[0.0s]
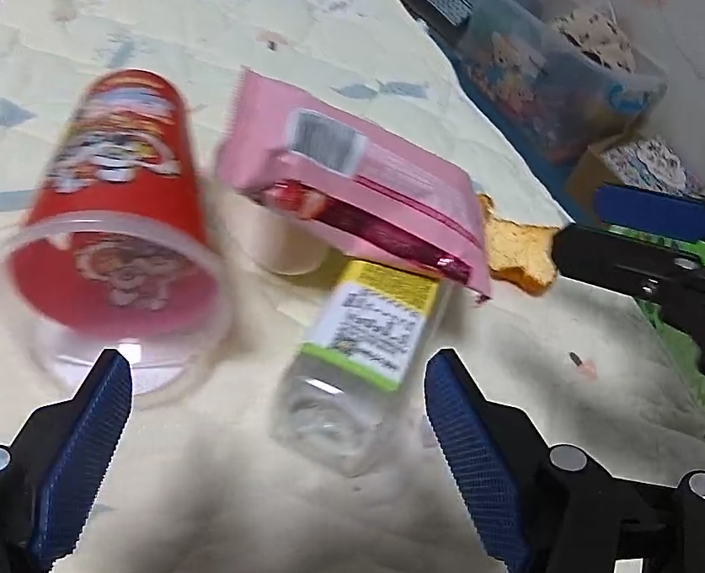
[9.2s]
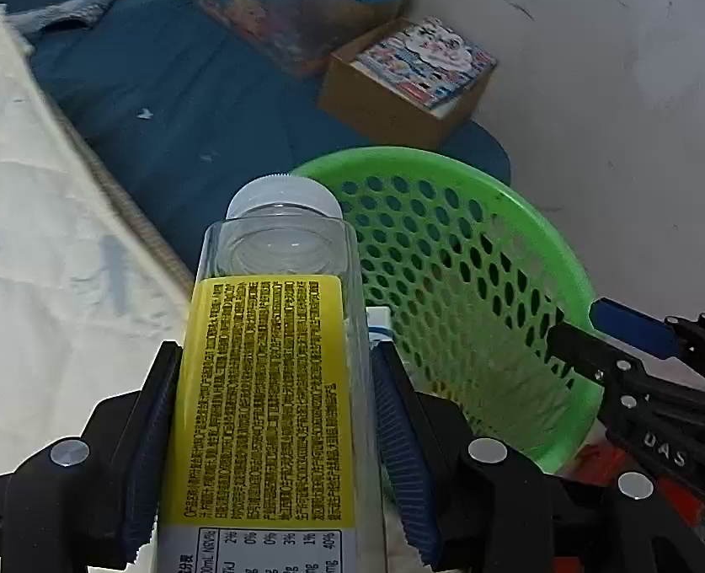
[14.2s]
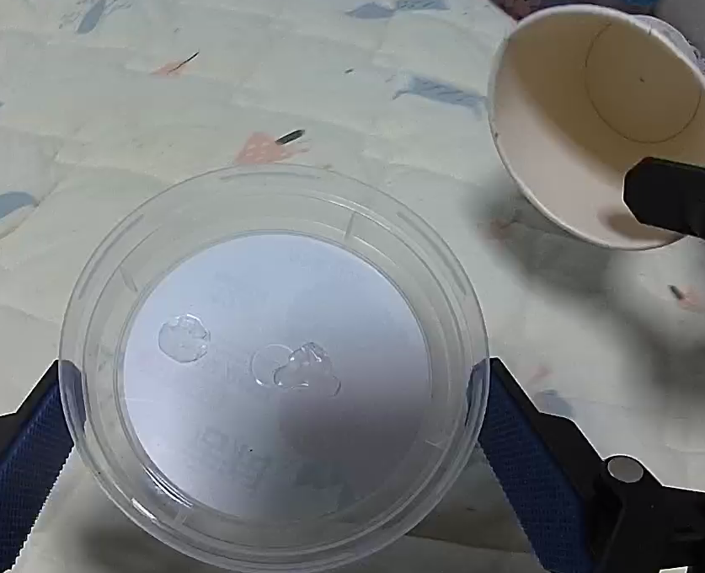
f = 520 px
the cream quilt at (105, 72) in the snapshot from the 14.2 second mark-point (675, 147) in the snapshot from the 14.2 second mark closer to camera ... Point (675, 147) in the snapshot from the 14.2 second mark.
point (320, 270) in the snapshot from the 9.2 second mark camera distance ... 12.4 cm.
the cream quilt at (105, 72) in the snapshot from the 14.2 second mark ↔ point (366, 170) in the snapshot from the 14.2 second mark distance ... 16.0 cm.
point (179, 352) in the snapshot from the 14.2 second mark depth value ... 11.5 cm.
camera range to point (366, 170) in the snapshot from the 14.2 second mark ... 23.3 cm.
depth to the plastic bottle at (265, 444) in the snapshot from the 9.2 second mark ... 9.0 cm.
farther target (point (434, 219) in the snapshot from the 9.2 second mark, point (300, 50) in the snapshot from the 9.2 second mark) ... Point (300, 50) in the snapshot from the 9.2 second mark.
